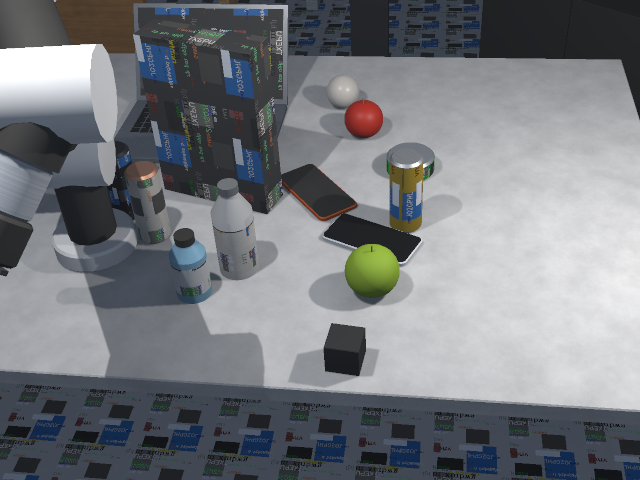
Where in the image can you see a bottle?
(234, 232)

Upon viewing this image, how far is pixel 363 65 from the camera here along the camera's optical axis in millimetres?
1835

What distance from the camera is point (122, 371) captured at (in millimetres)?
1178

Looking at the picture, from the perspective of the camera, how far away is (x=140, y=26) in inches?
67.22

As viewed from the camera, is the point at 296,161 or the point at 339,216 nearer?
the point at 339,216

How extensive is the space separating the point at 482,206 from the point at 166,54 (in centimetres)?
57.2

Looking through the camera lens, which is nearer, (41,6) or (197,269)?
(41,6)

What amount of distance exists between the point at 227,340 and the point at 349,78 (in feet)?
2.201

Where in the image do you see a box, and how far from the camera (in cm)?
(211, 110), 135.0 cm

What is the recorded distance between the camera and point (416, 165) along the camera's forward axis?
1300 mm

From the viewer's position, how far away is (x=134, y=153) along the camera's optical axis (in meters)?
1.587

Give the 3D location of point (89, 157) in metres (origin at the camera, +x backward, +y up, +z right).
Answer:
(-1.230, 0.120, -0.334)

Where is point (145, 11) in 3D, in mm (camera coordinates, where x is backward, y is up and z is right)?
(-1699, 458, -350)

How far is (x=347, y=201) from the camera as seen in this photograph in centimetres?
144.3

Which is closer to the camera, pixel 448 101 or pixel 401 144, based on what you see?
pixel 401 144

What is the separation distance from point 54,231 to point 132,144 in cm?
29.6

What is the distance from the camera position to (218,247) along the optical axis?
1287 millimetres

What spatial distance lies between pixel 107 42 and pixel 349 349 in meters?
2.403

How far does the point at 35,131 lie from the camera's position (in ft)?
2.748
